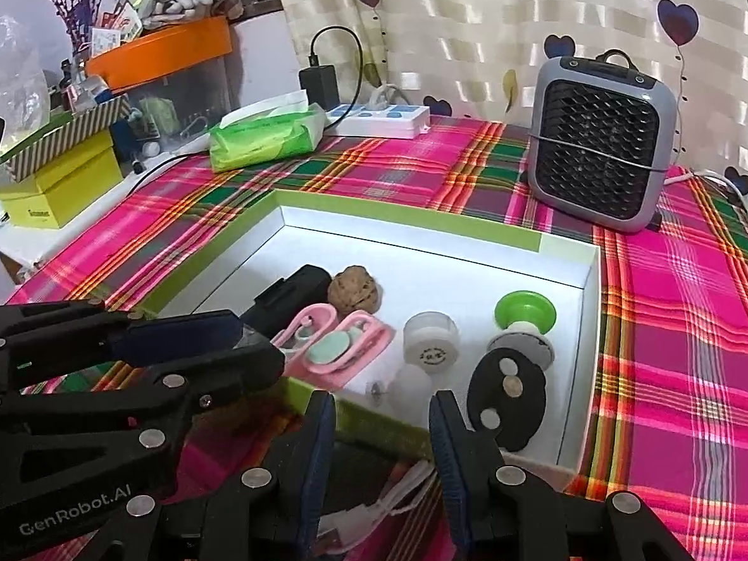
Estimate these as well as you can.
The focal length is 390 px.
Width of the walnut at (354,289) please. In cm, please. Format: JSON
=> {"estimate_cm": 2.9}
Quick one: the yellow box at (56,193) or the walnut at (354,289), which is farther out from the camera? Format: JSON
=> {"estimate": "yellow box"}
